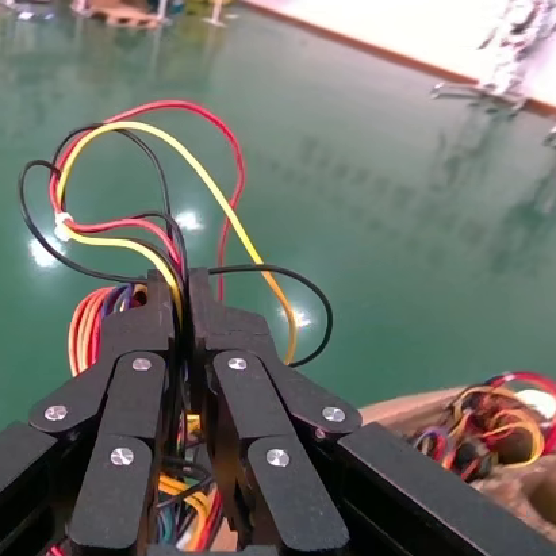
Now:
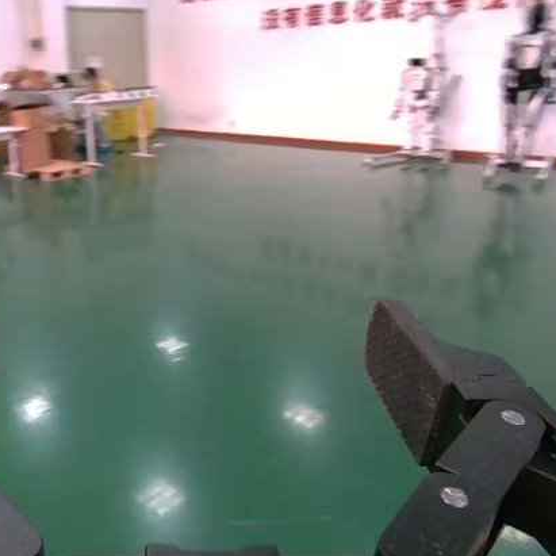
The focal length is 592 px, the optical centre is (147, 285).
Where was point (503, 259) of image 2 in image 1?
[537, 218]
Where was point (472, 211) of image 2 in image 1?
[524, 164]
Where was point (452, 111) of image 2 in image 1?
[543, 55]
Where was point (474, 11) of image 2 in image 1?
out of view
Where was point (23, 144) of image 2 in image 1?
out of view
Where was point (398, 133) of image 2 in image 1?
[480, 65]
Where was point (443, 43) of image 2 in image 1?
out of view
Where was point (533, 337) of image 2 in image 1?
[533, 289]
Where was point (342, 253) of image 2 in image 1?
[383, 170]
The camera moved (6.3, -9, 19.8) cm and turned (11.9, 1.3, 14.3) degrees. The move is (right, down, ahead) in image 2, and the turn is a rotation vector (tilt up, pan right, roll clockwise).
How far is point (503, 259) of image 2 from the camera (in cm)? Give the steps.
Same point in image 1: (537, 218)
Lens distortion: small
Corrected for the turn = (537, 218) rotated by (-11.9, -1.3, -14.3) degrees = (499, 250)
Shift in y = 250 - 259 = -9 px, too small to triangulate
Depth ≈ 371.5 cm
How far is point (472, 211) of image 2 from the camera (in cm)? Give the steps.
Same point in image 1: (524, 164)
Lens distortion: small
Corrected for the turn = (524, 164) rotated by (-11.9, -1.3, -14.3) degrees = (468, 205)
Shift in y = 205 - 211 = -6 px, too small to triangulate
Depth ≈ 469.4 cm
